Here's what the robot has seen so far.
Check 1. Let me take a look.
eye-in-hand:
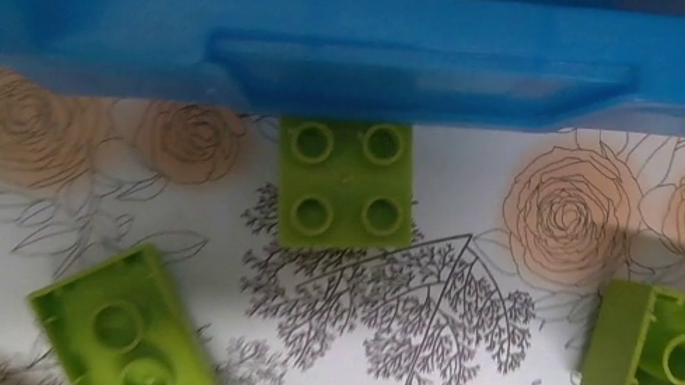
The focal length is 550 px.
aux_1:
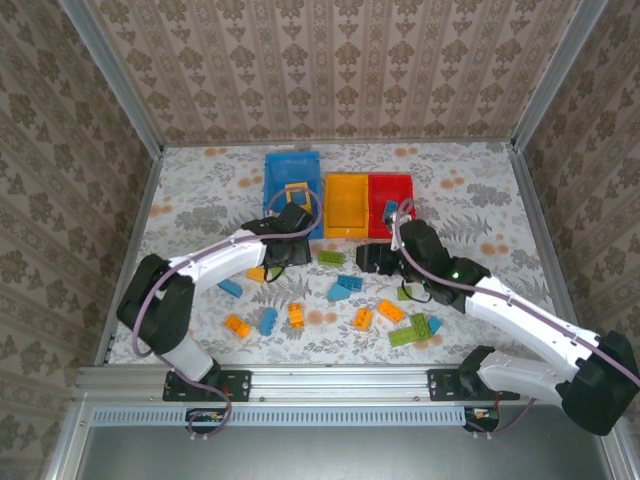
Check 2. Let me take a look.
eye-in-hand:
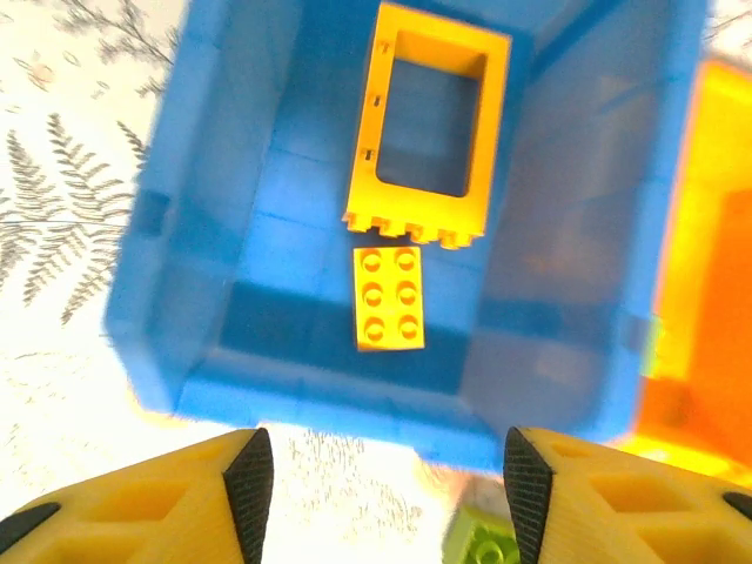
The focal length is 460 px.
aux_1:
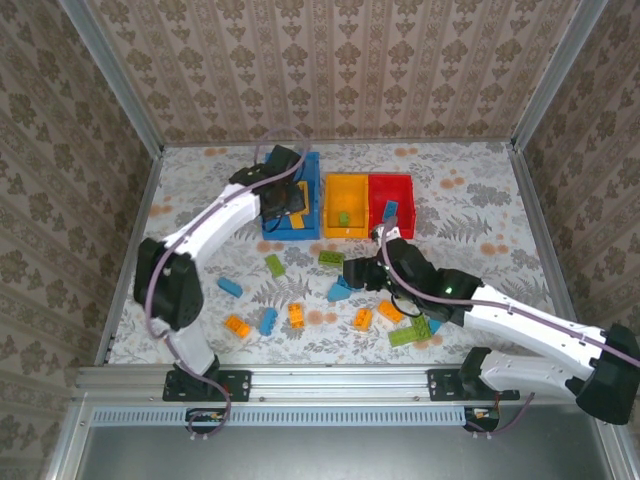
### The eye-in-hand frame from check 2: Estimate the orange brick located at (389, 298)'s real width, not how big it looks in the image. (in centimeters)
3.1

